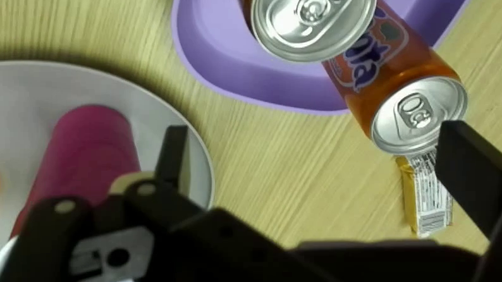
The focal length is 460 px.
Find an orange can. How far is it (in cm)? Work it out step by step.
Location: (403, 92)
Opposite edges: (358, 121), (430, 48)
Span in pixels = √((430 - 358)² + (121 - 48)²) = 103 px
Physical span ≈ 5.4 cm
Depth = focal length × physical span / span in pixels = 460 × 5.4 / 103 = 24.1 cm
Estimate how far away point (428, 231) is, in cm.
46.4
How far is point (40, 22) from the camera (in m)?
0.290
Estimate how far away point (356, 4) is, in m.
0.193
